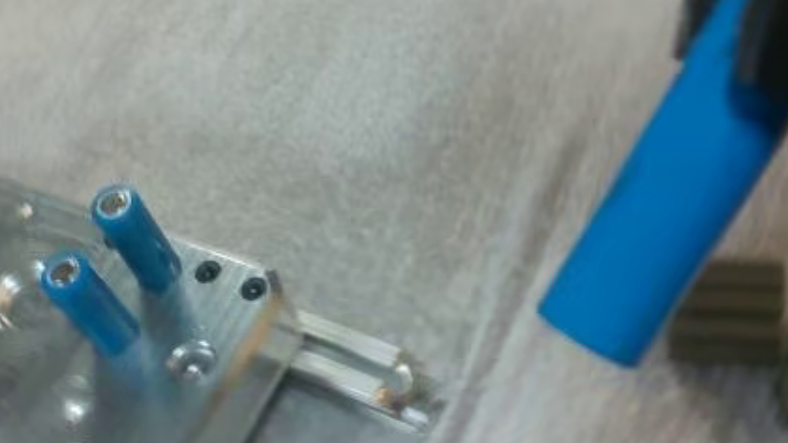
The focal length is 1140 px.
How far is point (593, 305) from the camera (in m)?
0.172
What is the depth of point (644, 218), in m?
0.168
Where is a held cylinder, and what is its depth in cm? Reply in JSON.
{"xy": [670, 194], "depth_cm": 16.6}
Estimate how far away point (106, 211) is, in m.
0.416
